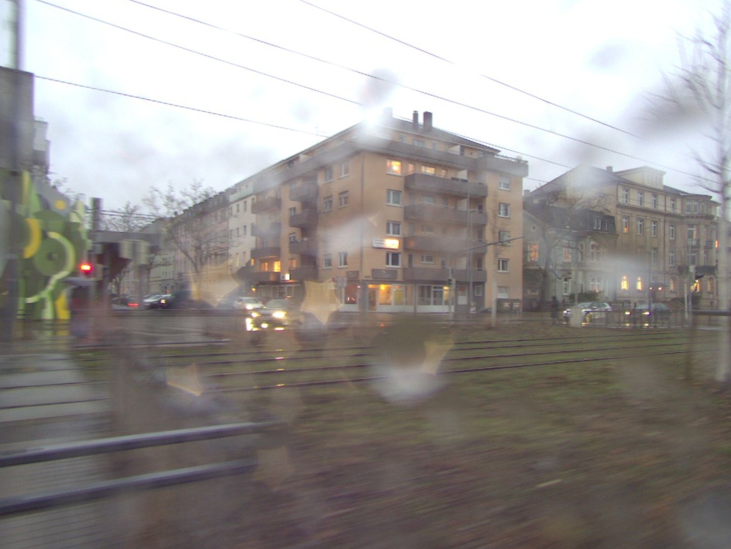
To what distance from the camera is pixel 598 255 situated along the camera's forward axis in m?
64.0

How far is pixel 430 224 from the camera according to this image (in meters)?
49.8

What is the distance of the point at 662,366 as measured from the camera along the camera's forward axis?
11.2 metres

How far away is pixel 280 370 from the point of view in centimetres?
926

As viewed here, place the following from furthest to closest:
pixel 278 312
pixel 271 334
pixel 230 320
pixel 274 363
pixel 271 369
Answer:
pixel 278 312 → pixel 271 334 → pixel 230 320 → pixel 274 363 → pixel 271 369

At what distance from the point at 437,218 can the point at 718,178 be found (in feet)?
138

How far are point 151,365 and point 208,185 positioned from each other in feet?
92.7

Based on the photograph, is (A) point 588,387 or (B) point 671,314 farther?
(B) point 671,314

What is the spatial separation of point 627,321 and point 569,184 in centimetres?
5094

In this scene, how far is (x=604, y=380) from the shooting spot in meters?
8.82

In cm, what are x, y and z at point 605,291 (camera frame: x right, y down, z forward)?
(3050, 218, 6694)

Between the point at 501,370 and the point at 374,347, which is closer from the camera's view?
the point at 501,370

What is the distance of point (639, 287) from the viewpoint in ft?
236

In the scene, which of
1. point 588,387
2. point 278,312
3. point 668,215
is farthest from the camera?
point 668,215

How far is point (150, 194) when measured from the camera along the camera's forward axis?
3605 centimetres

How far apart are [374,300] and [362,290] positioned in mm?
2443

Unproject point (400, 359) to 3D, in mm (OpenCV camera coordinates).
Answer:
(749, 1799, 11091)

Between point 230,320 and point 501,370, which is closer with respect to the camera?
point 501,370

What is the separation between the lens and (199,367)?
364 inches

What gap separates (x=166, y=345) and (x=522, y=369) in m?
8.31

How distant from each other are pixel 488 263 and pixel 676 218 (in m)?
42.2

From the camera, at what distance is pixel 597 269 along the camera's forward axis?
63829mm

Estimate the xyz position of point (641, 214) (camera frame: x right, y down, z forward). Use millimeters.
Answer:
(37631, -7876, 72360)
